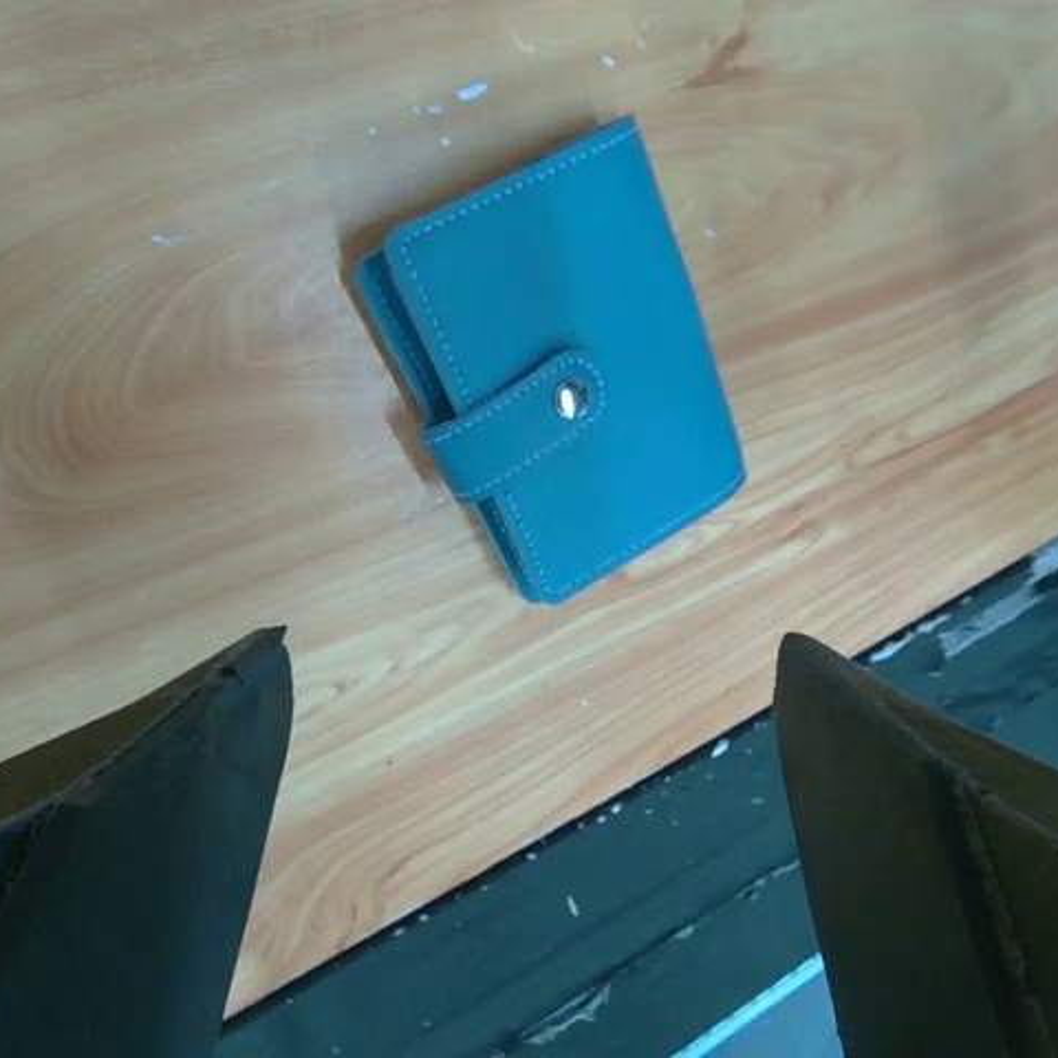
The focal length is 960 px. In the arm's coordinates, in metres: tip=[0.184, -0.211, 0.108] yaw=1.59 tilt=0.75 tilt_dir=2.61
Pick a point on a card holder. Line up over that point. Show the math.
Card holder: at (532, 303)
Spot straight below the gripper: (350, 506)
Gap right in the picture: about 0.041 m
Gap up in the picture: about 0.050 m
Picture right, in the arm's axes = (cos(yaw), sin(yaw)) = (cos(1.59), sin(1.59)) = (-0.019, 1.000)
Picture up, in the arm's axes = (-sin(yaw), cos(yaw)) = (-1.000, -0.019)
Move = gap right * picture right + gap up * picture up = 0.041 * (-0.019, 1.000) + 0.050 * (-1.000, -0.019) = (-0.051, 0.040) m
Target = tip + move = (0.184, -0.211) + (-0.051, 0.040) = (0.133, -0.171) m
Distance to move = sqrt((-0.051)^2 + 0.040^2) = 0.065 m
Lined up already (within 0.02 m)? 0.065 >= 0.02, so no
